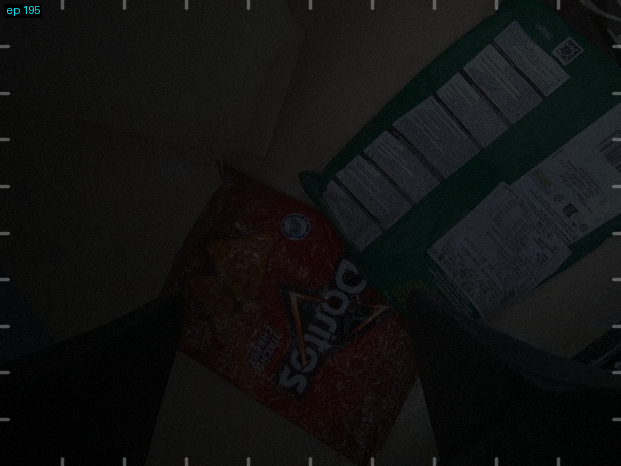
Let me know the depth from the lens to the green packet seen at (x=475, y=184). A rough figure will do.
293 mm.

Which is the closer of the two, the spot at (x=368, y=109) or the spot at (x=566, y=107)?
The spot at (x=566, y=107).

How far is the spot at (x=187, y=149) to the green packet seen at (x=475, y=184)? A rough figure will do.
263 mm.

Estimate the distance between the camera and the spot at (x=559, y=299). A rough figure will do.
302 mm.

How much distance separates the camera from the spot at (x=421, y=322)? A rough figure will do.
131 mm.

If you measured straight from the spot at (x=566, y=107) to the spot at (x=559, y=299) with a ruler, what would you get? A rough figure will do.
150 mm.

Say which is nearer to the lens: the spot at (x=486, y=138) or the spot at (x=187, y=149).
The spot at (x=486, y=138).

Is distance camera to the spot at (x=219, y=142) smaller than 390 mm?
Yes.

